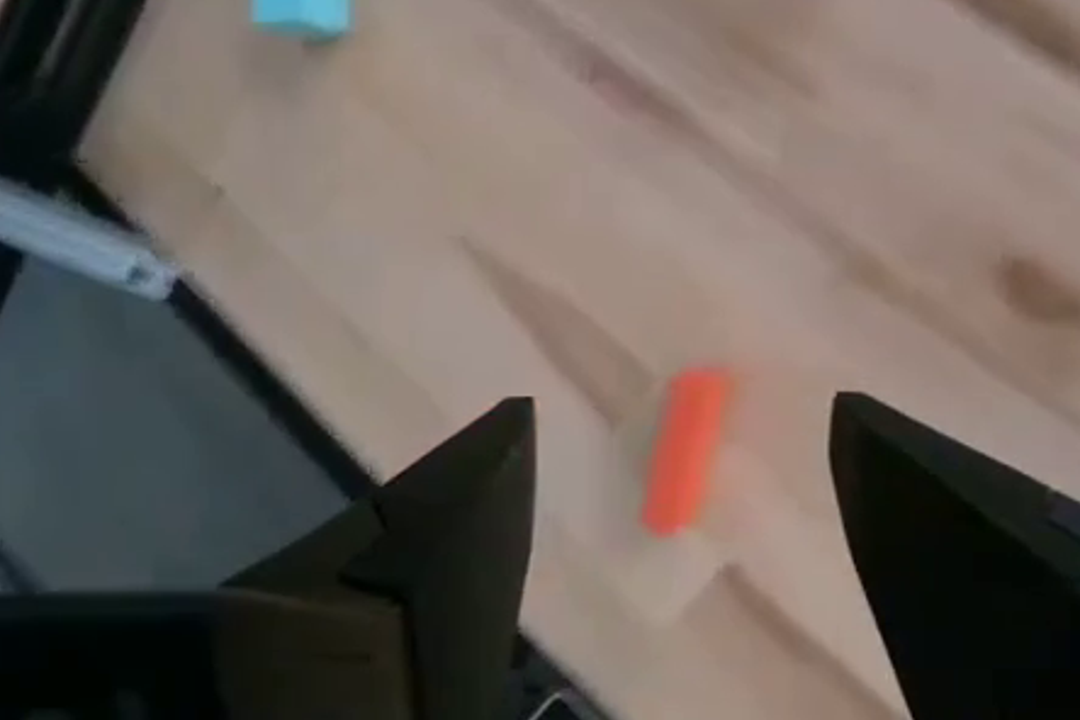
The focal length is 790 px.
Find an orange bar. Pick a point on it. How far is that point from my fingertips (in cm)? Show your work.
Where the fingertips would meet: pixel (696, 426), depth ≈ 10.9 cm
Orange bar: pixel (704, 385), depth ≈ 31.3 cm
Forward = object depth − fingertip depth = 31.3 − 10.9 = 20.4 cm
Right of the fingertips ≈ 2.3 cm
Down from the fingertips ≈ 1.9 cm
Total distance = √(forward² + right² + down²) = √(20.4² + 2.3² + 1.9²) = 20.6 cm
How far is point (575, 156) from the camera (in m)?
0.344
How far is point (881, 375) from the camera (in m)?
0.300
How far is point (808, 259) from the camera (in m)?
0.309
